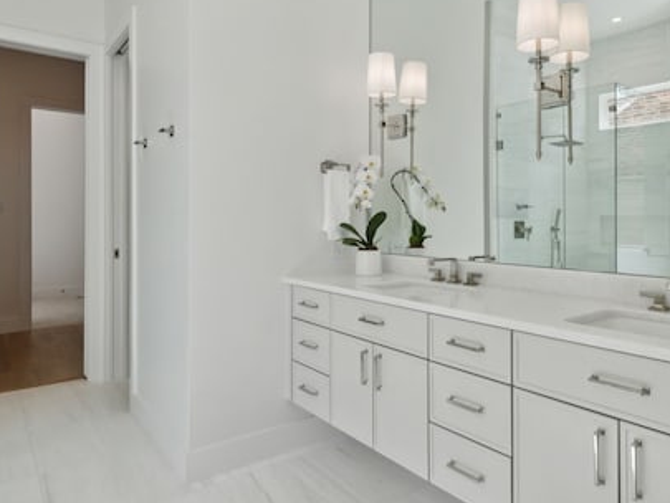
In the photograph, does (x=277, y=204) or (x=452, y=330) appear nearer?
(x=452, y=330)

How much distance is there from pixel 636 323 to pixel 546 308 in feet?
0.86

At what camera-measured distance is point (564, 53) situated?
182 centimetres

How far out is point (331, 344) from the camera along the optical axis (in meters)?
2.23

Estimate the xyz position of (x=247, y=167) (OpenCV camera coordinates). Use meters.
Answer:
(-0.39, -0.38, 2.36)

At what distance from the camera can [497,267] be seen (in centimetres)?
215

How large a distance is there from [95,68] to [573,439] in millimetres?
3604

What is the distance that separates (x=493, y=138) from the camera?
2.14 metres

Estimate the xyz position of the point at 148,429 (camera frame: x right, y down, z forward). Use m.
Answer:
(-0.94, 0.90, 2.80)

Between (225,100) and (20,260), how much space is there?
12.7ft

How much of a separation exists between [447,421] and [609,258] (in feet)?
2.60

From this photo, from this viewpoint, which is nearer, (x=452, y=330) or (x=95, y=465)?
(x=452, y=330)

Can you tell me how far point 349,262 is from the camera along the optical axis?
9.04 ft

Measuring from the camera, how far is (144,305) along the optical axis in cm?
287

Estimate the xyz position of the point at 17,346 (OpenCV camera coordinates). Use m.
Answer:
(-2.64, 0.78, 4.67)

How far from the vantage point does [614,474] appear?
119 cm

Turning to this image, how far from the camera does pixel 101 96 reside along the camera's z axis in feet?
11.7

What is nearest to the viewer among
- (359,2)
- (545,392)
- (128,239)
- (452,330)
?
(545,392)

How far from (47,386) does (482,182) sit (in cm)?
312

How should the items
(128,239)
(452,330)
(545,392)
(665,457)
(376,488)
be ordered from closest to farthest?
(665,457)
(545,392)
(452,330)
(376,488)
(128,239)

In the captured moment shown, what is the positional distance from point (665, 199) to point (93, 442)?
2.77m

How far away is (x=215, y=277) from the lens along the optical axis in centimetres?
231

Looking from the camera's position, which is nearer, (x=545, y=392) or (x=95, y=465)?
(x=545, y=392)
